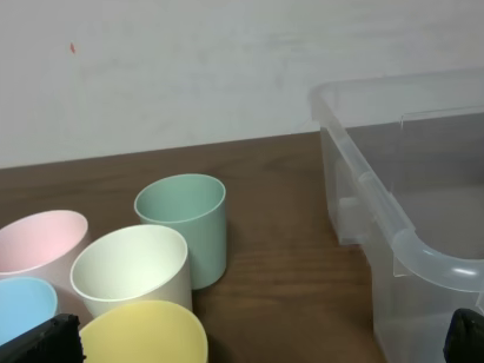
Turning the photo 90 degrees so its right edge becomes the bottom, would the yellow cup located at (144,341) be below or above the gripper?
A) below
B) above
Answer:
B) above
Which side of the yellow cup located at (144,341) do I nudge, left or right, so it ends up closer to the middle of the image?
A) left
B) right
Answer:
A) left
